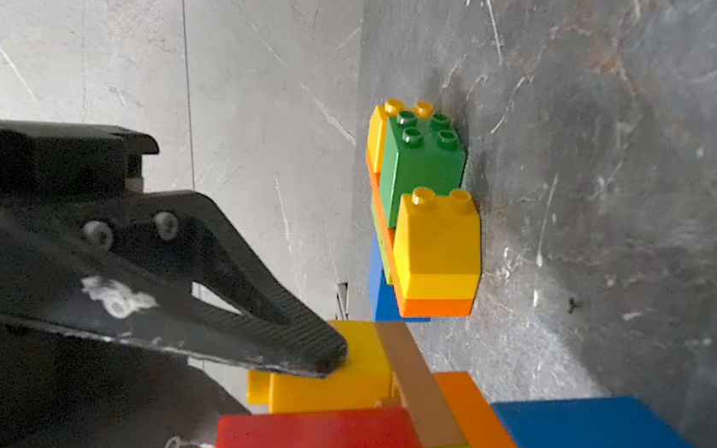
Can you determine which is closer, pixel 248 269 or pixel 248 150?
pixel 248 269

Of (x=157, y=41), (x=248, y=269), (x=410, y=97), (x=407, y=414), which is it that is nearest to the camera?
(x=407, y=414)

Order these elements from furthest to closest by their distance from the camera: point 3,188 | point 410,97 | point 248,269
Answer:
1. point 410,97
2. point 248,269
3. point 3,188

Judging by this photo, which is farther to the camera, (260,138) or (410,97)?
(260,138)

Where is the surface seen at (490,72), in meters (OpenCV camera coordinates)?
(0.056, -0.057, 0.247)

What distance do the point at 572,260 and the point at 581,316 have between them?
1.7 cm

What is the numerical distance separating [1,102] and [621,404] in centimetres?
71.2

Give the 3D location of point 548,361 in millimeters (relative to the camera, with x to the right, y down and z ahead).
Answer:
(62, 42, 178)

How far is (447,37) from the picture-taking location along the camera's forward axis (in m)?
0.316

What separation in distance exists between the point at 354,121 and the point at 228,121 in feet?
0.457

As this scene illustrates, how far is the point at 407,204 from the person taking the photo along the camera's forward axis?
0.808ft

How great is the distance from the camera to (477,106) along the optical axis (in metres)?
0.260

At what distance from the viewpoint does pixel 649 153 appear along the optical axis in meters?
0.133

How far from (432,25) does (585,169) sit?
206mm

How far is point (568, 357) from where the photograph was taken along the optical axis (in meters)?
0.164

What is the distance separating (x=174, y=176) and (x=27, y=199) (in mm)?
571

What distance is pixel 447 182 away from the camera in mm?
270

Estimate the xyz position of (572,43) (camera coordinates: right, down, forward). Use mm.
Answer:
(65, -49, 176)

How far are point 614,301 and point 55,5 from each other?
2.174 feet

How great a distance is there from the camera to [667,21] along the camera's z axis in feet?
0.432

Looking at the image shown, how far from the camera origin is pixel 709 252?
110 millimetres

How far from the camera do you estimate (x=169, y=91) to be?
0.685 meters
